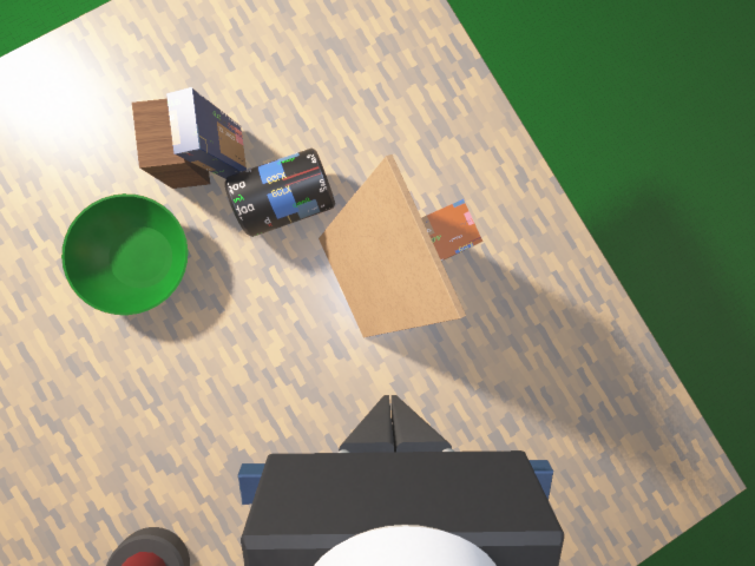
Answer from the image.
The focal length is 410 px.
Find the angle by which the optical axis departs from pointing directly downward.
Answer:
4°
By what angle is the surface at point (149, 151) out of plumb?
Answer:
90°
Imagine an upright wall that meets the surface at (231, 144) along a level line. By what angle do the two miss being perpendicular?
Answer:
76°
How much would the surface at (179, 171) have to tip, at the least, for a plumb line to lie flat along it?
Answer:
0°
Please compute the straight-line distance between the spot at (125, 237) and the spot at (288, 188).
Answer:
8.8 inches
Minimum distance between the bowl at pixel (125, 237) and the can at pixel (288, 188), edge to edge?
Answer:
2.6 inches
